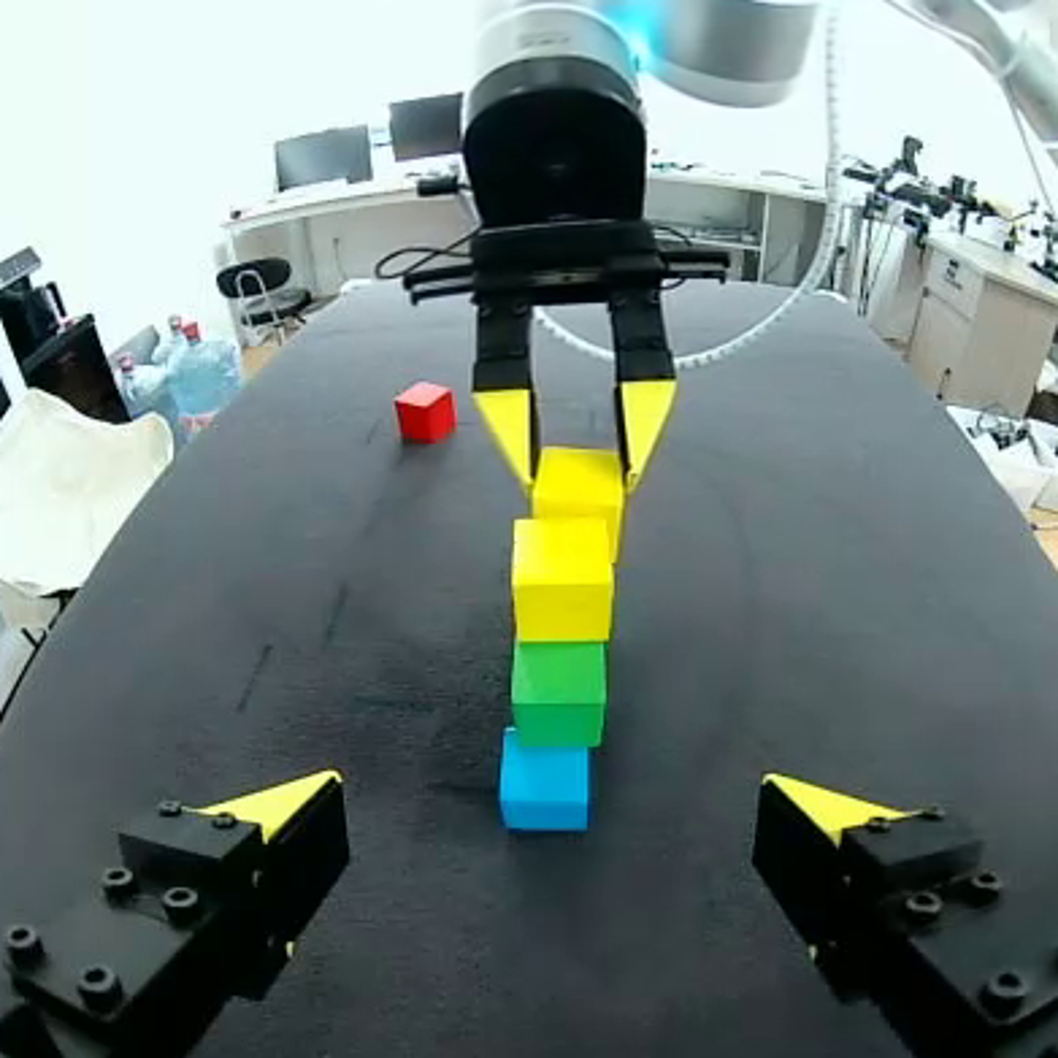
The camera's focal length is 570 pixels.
How wide must the gripper open to fit around the green cube at pixel <556, 683>, in cm? Tell me briefly.
=> Close to 3.0 cm.
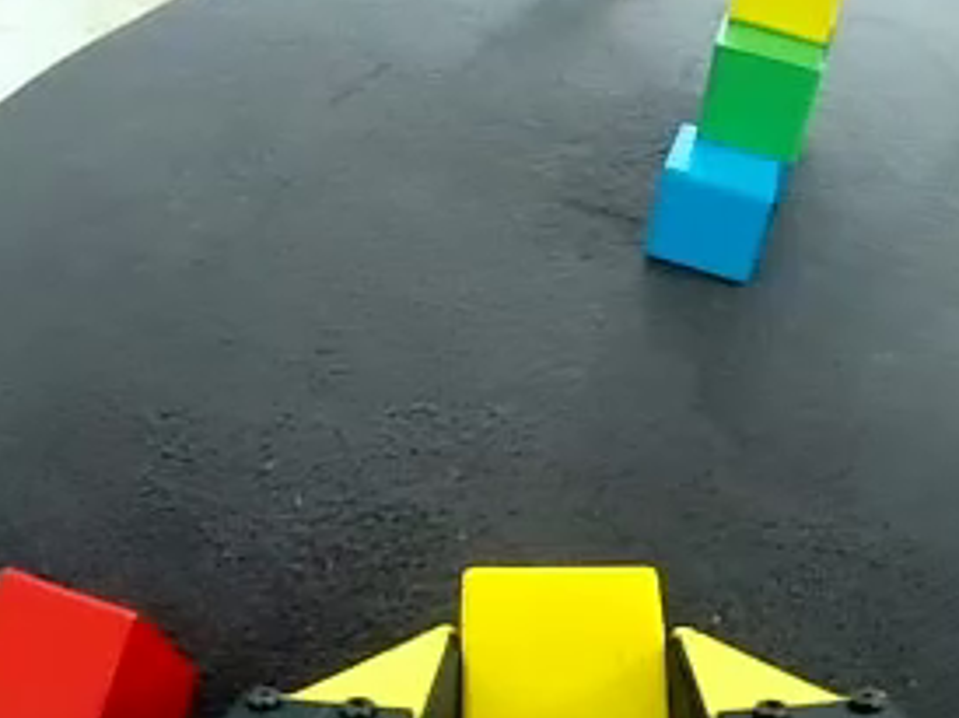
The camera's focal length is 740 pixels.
How wide must the gripper open to fit around the blue cube at pixel <719, 194>, in cm? Tell me briefly.
=> Close to 3.1 cm.
